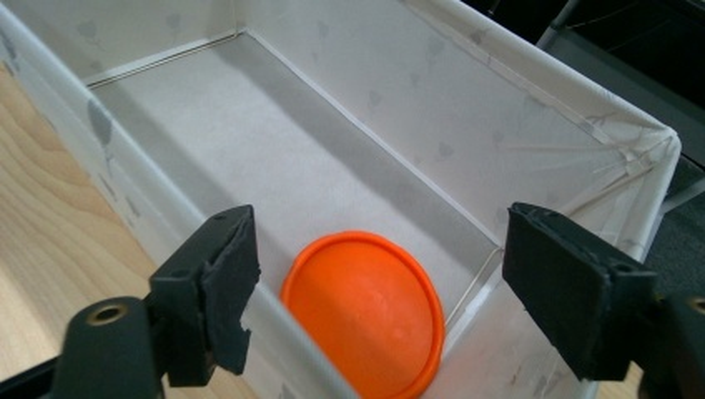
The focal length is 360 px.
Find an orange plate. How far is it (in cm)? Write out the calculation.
Location: (358, 293)
Endpoints: (316, 241), (430, 380)
Span in the image = sqrt((430 - 316)^2 + (380 - 241)^2) = 180 px
Actual span ≈ 15.1 cm
Depth = focal length * actual span / span in the image = 360 * 15.1 / 180 = 30.2 cm
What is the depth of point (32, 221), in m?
0.309
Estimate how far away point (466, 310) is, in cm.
34.9
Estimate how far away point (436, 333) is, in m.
0.316
